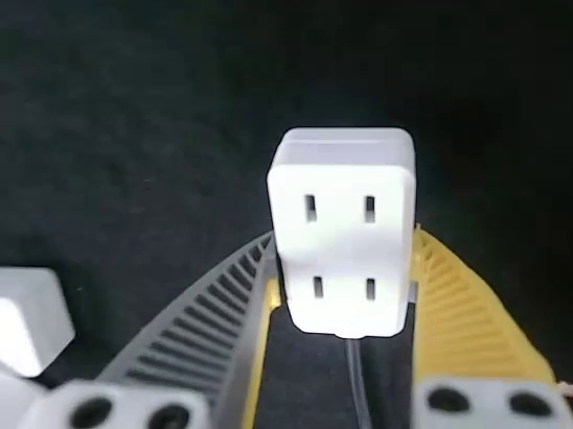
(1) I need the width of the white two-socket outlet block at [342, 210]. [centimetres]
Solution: 3.2 centimetres
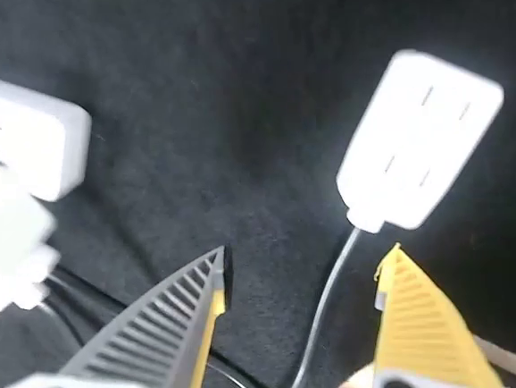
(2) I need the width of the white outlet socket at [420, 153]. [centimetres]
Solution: 3.2 centimetres
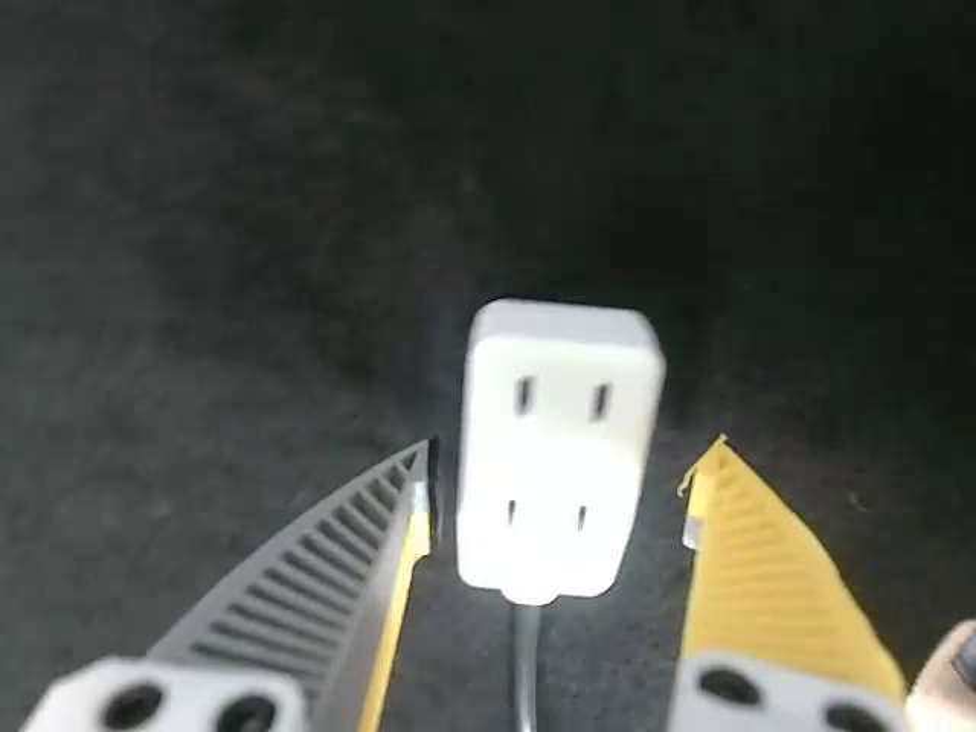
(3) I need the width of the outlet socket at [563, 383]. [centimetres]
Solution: 3.1 centimetres
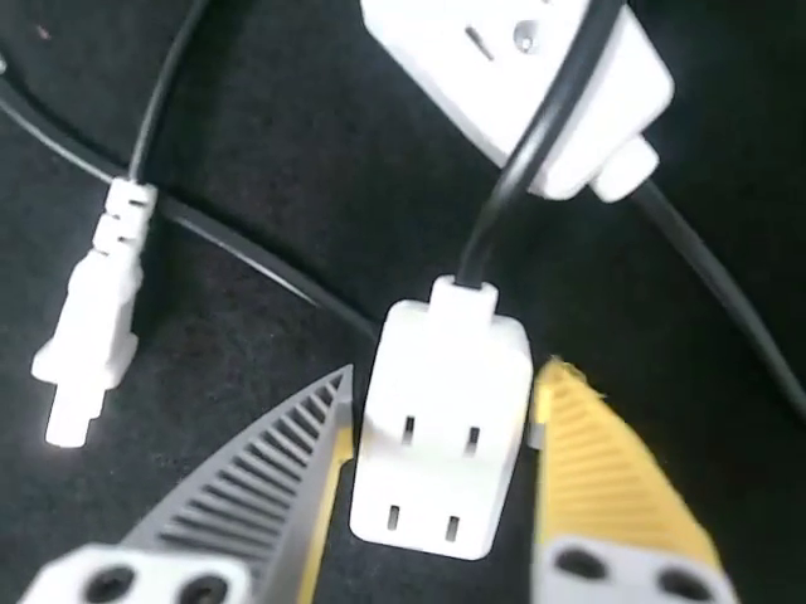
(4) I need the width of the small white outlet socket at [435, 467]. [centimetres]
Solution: 2.9 centimetres
